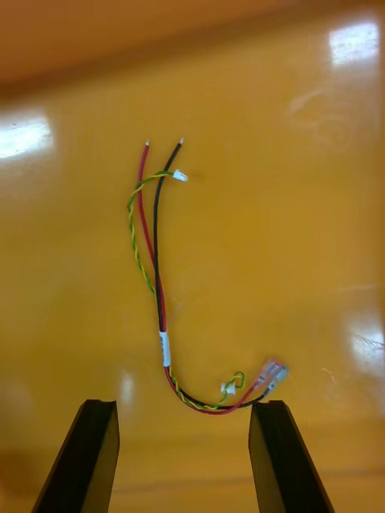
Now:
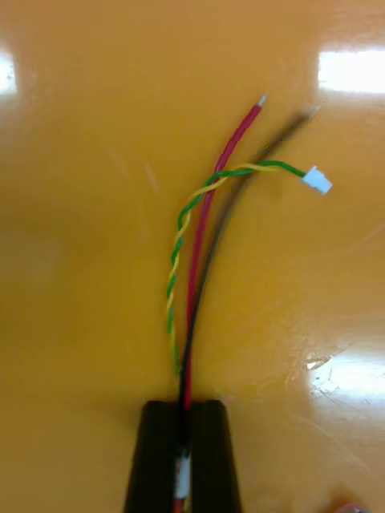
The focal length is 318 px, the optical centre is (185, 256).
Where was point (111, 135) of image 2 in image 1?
[89, 174]
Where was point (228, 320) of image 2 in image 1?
[166, 255]
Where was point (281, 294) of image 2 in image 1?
[189, 236]
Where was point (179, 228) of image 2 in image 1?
[129, 211]
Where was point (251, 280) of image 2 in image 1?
[172, 232]
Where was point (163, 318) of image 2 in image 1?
[133, 259]
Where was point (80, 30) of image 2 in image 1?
[67, 133]
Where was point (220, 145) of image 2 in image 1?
[139, 169]
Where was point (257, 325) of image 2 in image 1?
[181, 255]
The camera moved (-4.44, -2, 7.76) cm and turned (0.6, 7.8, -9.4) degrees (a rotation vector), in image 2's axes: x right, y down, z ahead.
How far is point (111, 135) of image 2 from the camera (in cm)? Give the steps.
Same point in image 1: (89, 174)
Lens distortion: small
Corrected for the turn = (89, 174) rotated by (-0.6, -7.8, 9.4) degrees = (55, 155)
Shift in x = 55 - 111 = -56 px
Pixels from centre = 55 - 185 = -130 px
Depth = (focal length × move right - pixels from centre × move ahead) / shift = (318 × (-4.44) - (-130) × 7.76) / (-56) = (-1411.92 - (-1008.8)) / (-56) = -403.12 / (-56) = 7.2 cm
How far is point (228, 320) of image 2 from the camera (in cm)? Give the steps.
Same point in image 1: (166, 255)
Lens distortion: small
Corrected for the turn = (166, 255) rotated by (-0.6, -7.8, 9.4) degrees = (122, 252)
Shift in x = 122 - 228 = -106 px
Pixels from centre = 122 - 185 = -63 px
Depth = (focal length × move right - pixels from centre × move ahead) / shift = (318 × (-4.44) - (-63) × 7.76) / (-106) = (-1411.92 - (-488.88)) / (-106) = -923.04 / (-106) = 8.7 cm
